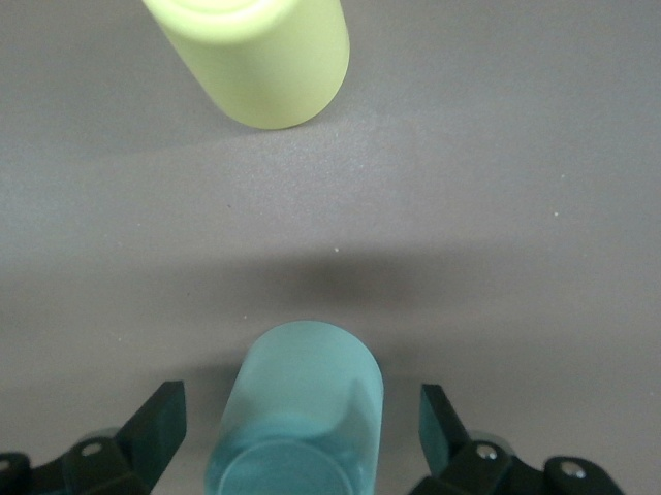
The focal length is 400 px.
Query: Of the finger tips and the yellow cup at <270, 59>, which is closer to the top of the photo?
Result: The yellow cup at <270, 59> is closer to the top edge than the finger tips.
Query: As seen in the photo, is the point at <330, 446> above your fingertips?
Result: No.
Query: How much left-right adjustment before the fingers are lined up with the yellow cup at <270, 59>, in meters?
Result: The sideways correction needed to align the end effector with the yellow cup at <270, 59> is 0.010 meters left.
